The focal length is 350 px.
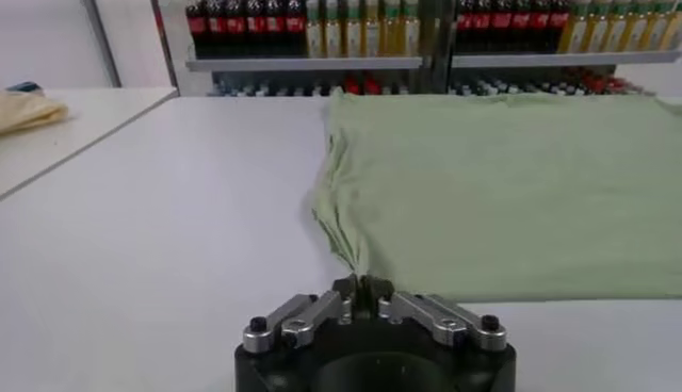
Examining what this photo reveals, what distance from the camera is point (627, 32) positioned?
1.30 meters

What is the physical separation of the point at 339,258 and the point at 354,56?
1237 millimetres

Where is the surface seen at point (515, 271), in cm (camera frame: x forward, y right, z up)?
(25.4, 12.7, -5.0)

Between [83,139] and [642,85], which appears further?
[642,85]

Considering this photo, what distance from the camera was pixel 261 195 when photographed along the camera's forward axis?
1.082 feet

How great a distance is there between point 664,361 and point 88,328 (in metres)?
0.32

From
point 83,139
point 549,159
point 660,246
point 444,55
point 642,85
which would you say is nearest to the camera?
point 660,246

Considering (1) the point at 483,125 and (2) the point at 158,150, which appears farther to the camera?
(1) the point at 483,125

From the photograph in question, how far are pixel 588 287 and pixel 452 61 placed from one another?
1.25 metres

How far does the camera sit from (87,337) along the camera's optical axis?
198 millimetres

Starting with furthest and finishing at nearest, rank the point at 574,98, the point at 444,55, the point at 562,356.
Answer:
1. the point at 444,55
2. the point at 574,98
3. the point at 562,356

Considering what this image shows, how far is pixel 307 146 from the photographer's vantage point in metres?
0.42

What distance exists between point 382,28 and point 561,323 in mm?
1314

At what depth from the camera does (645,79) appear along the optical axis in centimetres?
154.4

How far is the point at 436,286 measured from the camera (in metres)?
0.25

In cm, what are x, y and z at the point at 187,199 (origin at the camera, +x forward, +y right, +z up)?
(32.3, -14.2, 0.2)

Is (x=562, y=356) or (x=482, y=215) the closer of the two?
(x=562, y=356)

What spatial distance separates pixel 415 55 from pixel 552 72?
718mm

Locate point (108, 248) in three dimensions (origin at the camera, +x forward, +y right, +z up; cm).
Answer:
(26.5, -17.7, -3.6)

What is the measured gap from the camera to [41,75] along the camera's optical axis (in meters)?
1.86

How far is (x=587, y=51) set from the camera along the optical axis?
1337mm

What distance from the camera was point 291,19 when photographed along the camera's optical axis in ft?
4.21

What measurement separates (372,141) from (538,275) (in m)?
0.24
